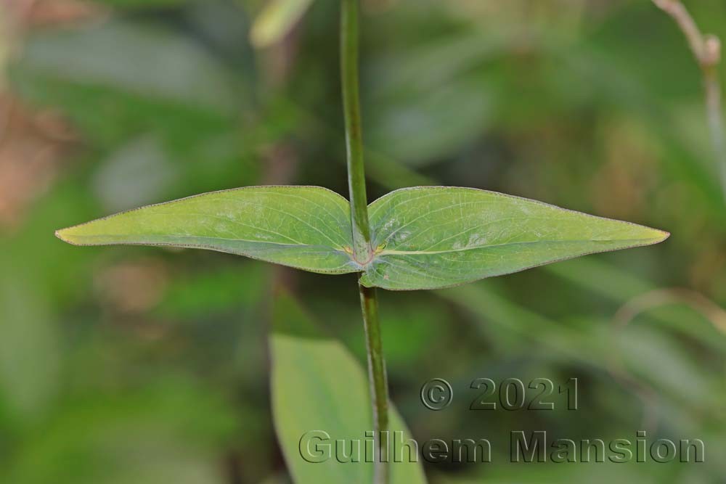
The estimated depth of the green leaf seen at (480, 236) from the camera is 0.211 metres.
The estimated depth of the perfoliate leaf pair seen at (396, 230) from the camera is 0.218 metres.
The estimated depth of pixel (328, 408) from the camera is 0.264 metres.
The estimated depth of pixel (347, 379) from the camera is 0.266 metres.
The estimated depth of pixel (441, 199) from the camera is 0.213 metres.
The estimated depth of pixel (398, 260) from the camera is 0.217 metres.
